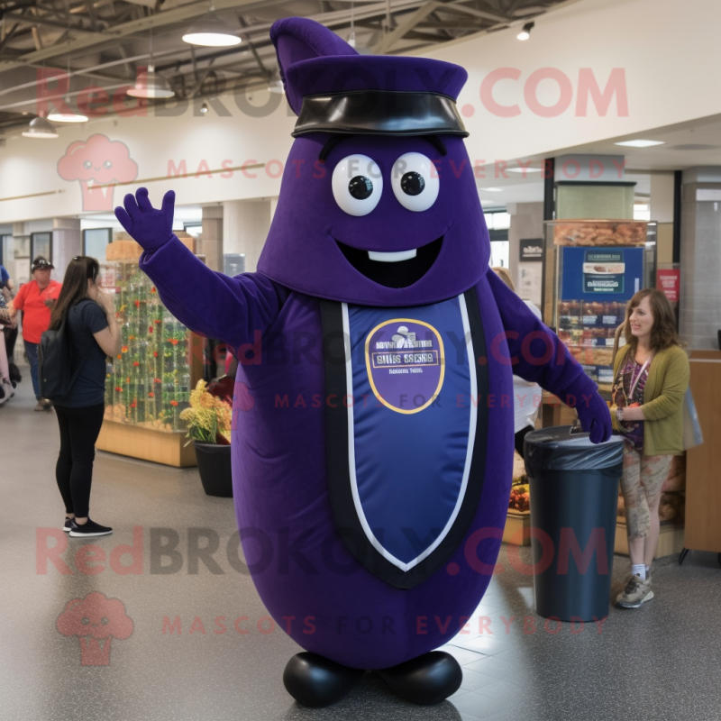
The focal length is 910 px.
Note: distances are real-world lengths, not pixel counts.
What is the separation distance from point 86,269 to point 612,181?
604 cm

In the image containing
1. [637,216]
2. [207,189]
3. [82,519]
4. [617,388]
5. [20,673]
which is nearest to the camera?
[20,673]

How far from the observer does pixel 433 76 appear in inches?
112

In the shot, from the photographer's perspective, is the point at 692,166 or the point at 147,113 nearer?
the point at 692,166

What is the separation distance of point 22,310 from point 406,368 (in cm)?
884

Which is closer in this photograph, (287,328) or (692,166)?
(287,328)

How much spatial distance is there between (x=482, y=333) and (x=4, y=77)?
12438 mm

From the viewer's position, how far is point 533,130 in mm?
8305

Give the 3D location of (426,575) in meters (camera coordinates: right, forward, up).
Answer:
(0.21, 2.84, -0.67)

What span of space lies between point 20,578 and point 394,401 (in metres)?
2.77

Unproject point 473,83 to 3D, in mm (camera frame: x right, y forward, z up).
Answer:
(1108, 8945, 2714)

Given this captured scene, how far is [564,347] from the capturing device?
338 cm

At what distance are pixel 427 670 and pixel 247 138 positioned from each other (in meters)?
9.93

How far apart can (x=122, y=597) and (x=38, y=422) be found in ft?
20.0

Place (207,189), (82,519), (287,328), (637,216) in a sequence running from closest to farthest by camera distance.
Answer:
(287,328), (82,519), (207,189), (637,216)

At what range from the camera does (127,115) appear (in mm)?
14102

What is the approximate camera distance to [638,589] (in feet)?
13.9

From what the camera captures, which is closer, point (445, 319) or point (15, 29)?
point (445, 319)

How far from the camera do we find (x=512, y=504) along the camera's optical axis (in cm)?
525

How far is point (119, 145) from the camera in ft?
46.9

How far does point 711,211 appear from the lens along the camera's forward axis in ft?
35.2

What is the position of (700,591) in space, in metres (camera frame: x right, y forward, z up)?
(1.67, 4.48, -1.13)

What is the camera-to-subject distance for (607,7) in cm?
740
